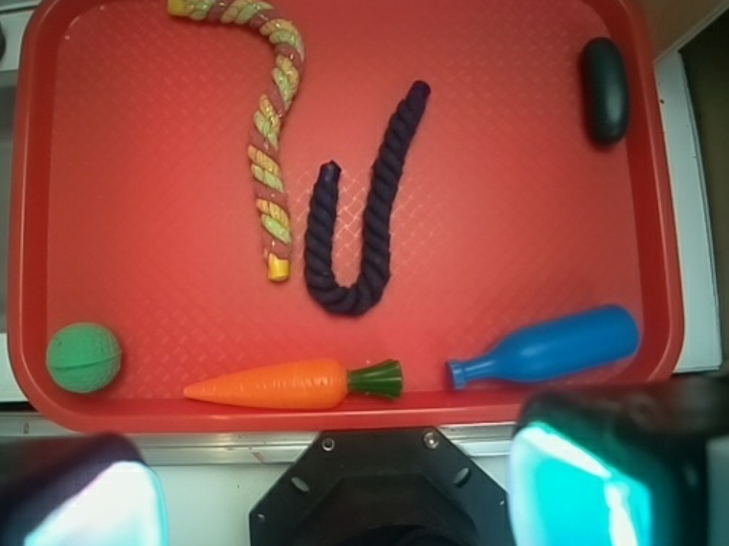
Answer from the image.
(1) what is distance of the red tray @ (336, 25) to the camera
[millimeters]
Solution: 321 mm.
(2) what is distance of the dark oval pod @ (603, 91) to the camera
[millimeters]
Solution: 310 mm.
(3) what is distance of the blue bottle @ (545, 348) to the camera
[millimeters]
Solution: 274 mm.
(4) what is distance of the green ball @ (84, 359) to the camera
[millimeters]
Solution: 264 mm.
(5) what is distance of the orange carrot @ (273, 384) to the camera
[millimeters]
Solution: 272 mm.
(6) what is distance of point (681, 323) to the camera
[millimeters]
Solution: 293 mm.
